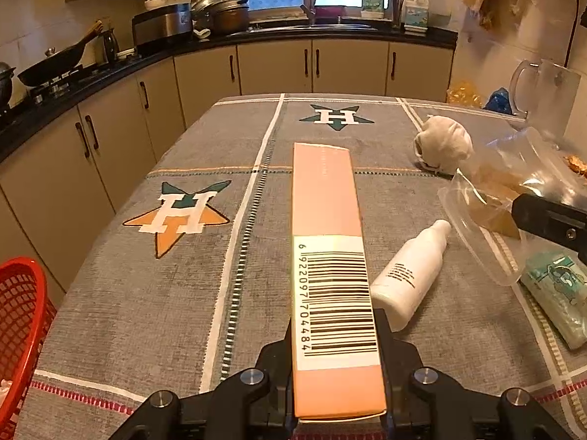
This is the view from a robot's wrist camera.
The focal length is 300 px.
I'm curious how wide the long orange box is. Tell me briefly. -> Somewhere near 2.3cm.
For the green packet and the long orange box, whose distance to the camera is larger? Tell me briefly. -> The green packet sits farther back.
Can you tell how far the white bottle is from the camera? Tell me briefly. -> 16.4cm from the camera.
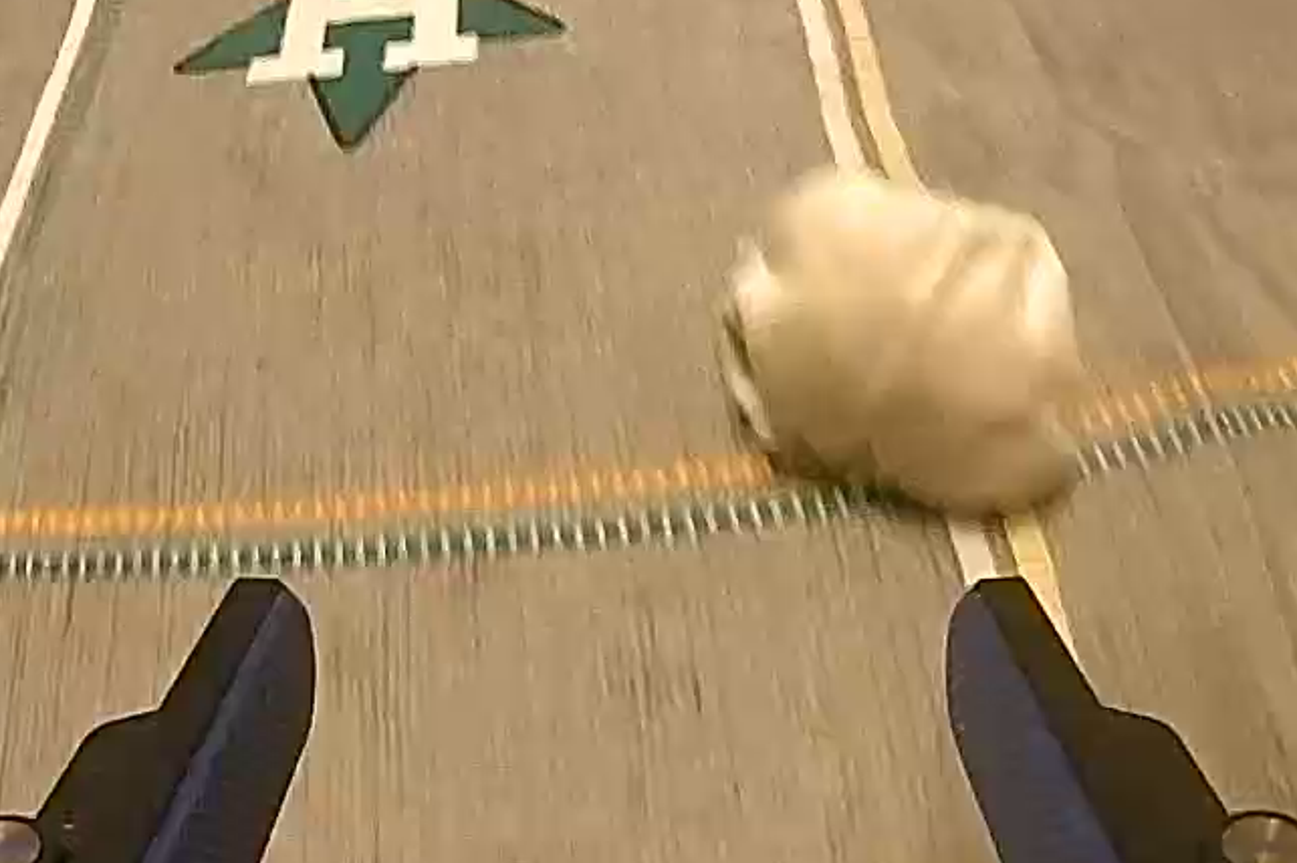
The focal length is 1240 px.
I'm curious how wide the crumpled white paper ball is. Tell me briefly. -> Somewhere near 6.4cm.
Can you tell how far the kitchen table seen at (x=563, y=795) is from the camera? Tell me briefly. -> 19.2cm from the camera.
